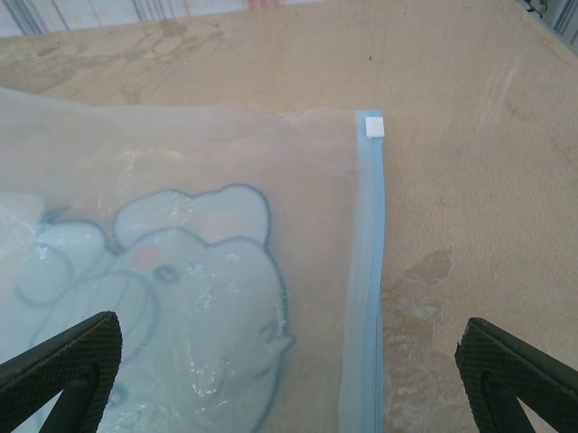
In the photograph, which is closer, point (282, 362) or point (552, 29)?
point (282, 362)

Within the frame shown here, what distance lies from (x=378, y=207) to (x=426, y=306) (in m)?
0.06

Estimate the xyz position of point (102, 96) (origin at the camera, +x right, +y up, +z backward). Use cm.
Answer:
(-15.0, 9.6, -28.7)

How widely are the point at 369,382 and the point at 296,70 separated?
23.7cm

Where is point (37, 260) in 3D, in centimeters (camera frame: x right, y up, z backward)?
(-13.3, -2.5, -18.9)

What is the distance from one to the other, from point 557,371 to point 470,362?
24mm

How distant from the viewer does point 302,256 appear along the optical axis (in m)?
0.18

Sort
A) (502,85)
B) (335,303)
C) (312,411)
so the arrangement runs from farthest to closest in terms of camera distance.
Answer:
(502,85)
(335,303)
(312,411)

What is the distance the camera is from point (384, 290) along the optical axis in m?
0.17

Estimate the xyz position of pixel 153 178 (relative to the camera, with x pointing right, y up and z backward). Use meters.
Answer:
(-0.084, 0.023, -0.224)

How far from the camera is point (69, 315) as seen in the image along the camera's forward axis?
0.547 feet

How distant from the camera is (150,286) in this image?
0.17 m

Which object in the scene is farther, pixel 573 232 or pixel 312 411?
pixel 573 232

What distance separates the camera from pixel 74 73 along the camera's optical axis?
12.42 inches

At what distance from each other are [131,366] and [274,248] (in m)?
0.08

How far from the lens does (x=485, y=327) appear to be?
0.270ft

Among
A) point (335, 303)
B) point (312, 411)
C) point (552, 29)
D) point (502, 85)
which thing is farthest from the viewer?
point (552, 29)

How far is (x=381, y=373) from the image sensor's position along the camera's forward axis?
143 mm

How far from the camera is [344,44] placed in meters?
0.31

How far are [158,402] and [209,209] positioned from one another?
0.10m

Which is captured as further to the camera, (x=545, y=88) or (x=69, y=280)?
(x=545, y=88)

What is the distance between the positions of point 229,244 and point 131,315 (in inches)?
2.25

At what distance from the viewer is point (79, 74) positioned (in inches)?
12.35
